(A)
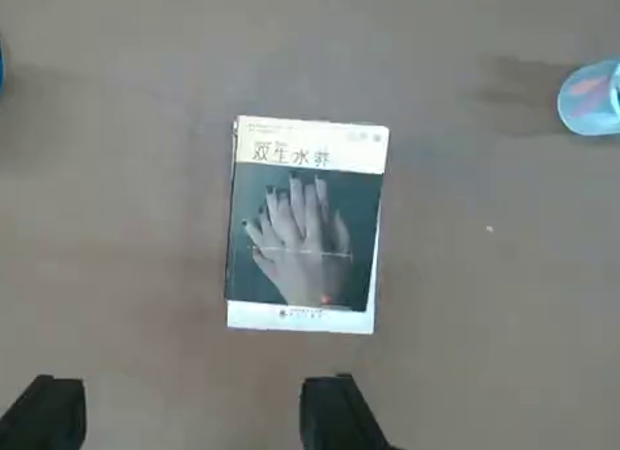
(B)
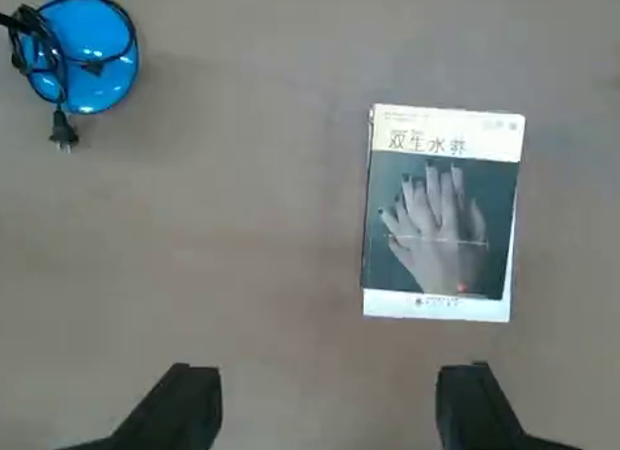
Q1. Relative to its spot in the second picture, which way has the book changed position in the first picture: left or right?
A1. left

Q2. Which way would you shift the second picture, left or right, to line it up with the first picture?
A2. left

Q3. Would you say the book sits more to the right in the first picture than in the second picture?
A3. no

